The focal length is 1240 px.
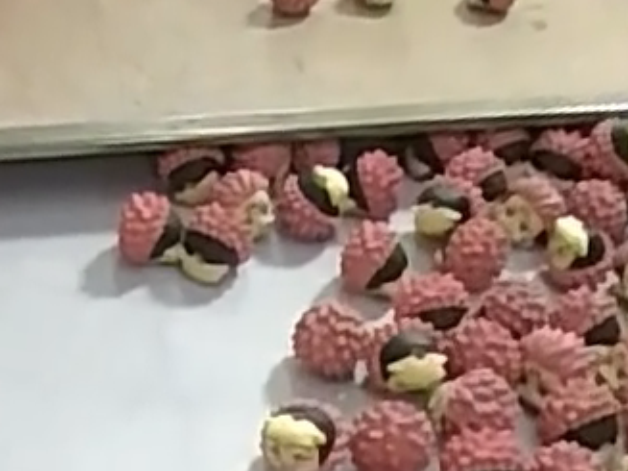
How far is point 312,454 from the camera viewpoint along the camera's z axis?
0.297m

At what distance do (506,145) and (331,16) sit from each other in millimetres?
119

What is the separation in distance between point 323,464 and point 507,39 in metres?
0.244

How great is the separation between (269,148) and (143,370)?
9.2 cm

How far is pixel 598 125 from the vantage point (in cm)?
40.0

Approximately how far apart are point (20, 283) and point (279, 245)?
0.078 m

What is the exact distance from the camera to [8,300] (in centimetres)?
35.0

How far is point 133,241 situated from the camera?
358 millimetres

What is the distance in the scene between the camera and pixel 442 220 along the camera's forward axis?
371mm

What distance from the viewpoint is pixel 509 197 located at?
386 millimetres

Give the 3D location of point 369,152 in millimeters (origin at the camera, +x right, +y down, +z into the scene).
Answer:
(17, -26, 385)

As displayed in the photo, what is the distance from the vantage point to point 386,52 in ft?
1.526

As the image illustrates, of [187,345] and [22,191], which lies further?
[22,191]

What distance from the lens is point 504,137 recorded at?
0.404m

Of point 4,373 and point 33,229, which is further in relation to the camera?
point 33,229

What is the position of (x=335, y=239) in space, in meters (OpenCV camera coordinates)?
(0.006, 0.001, 0.380)

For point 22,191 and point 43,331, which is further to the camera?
point 22,191

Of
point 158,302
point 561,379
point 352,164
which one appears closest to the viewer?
point 561,379

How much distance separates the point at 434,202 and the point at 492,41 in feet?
0.446

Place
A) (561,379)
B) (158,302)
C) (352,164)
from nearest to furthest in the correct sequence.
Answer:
(561,379), (158,302), (352,164)

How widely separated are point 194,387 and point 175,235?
0.170 feet

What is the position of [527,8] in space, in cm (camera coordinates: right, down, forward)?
(8.5, -9.1, 49.8)

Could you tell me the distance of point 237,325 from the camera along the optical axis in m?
0.347
